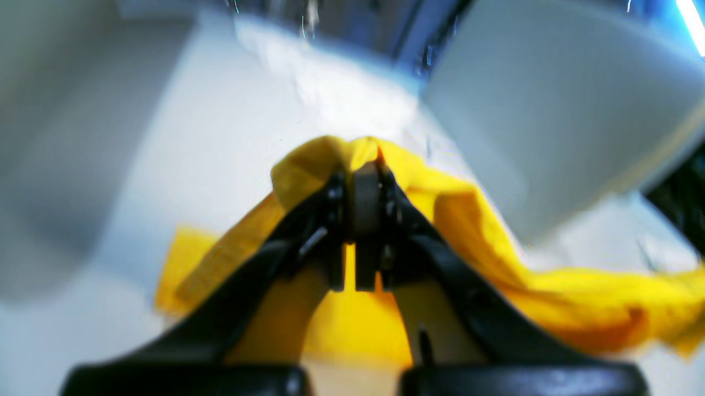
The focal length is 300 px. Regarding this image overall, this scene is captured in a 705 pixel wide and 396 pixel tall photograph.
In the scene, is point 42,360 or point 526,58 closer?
point 42,360

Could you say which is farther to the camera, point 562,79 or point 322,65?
point 322,65

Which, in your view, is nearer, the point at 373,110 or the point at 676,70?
the point at 676,70

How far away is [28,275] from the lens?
289mm

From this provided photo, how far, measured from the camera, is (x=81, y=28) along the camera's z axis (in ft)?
1.986

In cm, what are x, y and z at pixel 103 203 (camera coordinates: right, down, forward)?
(-32.1, 0.3, 37.3)

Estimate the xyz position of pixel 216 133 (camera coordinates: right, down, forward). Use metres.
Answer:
(-0.265, -0.126, 0.556)

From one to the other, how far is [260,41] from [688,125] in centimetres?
105.9

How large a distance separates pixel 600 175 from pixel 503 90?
1.141ft

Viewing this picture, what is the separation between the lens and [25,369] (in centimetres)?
24.1

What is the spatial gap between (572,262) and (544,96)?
0.407 metres

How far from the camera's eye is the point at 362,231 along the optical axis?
98mm

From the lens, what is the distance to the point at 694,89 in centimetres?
49.5

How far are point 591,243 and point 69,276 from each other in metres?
1.069

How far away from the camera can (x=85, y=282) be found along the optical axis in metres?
0.303

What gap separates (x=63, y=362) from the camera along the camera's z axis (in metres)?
0.253

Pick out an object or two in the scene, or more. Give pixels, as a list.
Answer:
- t-shirt (578, 297)

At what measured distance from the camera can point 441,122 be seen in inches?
39.93
